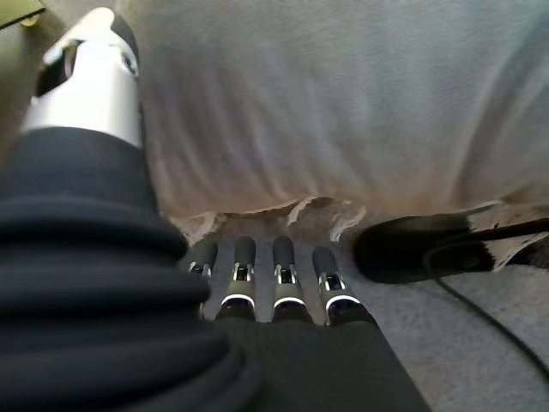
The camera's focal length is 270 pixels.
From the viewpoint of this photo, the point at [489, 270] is 19.8 cm away.
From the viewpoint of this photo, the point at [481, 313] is 19.2 cm away.
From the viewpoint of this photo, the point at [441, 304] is 19.6 cm away.
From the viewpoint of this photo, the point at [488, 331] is 19.0 cm away.
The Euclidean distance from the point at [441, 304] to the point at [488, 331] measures 3.3 cm.
